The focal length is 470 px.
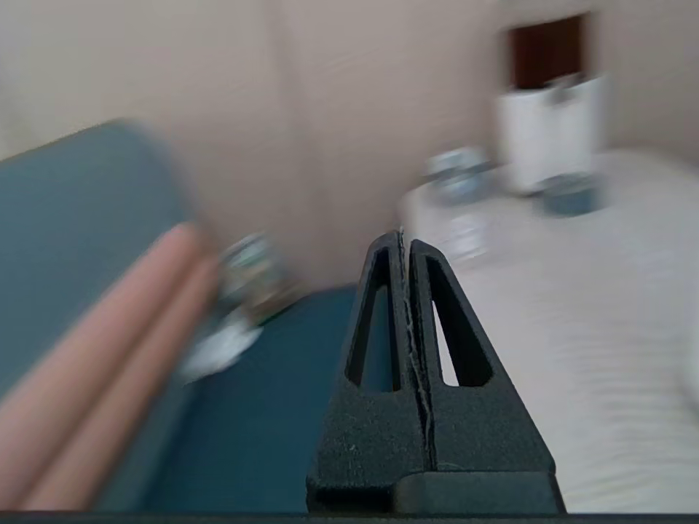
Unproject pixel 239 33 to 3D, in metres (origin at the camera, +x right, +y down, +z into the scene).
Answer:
(-0.253, -0.522, 1.097)

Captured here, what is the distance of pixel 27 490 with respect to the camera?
2.066 ft

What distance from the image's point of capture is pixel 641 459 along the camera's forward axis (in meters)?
0.459

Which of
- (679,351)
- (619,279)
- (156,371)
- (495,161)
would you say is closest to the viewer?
(679,351)

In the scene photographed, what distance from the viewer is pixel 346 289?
57.55 inches

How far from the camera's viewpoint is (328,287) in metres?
1.456

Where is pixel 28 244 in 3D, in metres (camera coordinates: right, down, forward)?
(-0.534, -0.029, 0.790)

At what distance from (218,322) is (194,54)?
700 millimetres

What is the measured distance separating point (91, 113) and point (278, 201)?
1.646 feet

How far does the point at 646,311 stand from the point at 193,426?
0.932 m

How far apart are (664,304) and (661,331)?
66 millimetres

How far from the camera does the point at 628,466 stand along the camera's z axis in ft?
1.495

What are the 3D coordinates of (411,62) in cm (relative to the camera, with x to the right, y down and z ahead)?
(14.6, -47.3, 113.5)

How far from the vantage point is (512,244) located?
908mm

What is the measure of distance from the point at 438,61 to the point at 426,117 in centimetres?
13.3

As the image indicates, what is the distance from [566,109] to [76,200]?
0.974 metres

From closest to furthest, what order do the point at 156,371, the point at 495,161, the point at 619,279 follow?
the point at 619,279 < the point at 156,371 < the point at 495,161

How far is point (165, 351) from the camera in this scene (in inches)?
39.71

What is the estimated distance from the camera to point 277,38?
3.622 ft

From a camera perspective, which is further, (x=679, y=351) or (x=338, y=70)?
(x=338, y=70)

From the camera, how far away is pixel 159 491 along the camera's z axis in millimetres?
927

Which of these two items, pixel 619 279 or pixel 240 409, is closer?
pixel 619 279
